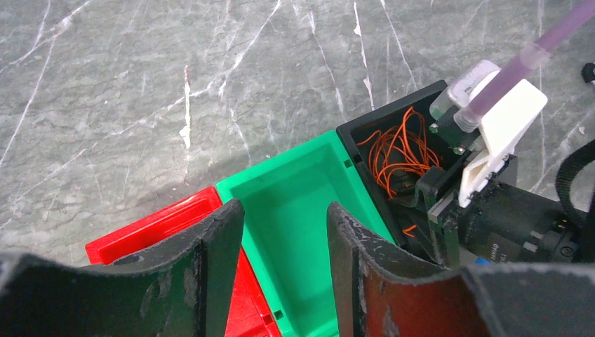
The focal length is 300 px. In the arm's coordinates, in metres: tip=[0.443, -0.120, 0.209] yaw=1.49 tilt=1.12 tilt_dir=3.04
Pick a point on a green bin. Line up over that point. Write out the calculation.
Green bin: at (285, 189)
Where the gripper would land: (283, 225)
Gap right in the image: about 0.002 m
Gap up in the image: about 0.040 m
Image right, in the arm's axes = (cos(yaw), sin(yaw)) = (cos(1.49), sin(1.49)) = (0.081, 0.997)
Image up, in the arm's axes = (-sin(yaw), cos(yaw)) = (-0.997, 0.081)
Move = gap right * image right + gap up * image up = 0.002 * (0.081, 0.997) + 0.040 * (-0.997, 0.081) = (-0.040, 0.005) m
Goal = tip + move = (0.443, -0.120) + (-0.040, 0.005) = (0.403, -0.115) m
Length of the move = sqrt((-0.040)^2 + 0.005^2) = 0.040 m
Lined up before the move (within 0.02 m)? 0.040 >= 0.02, so no
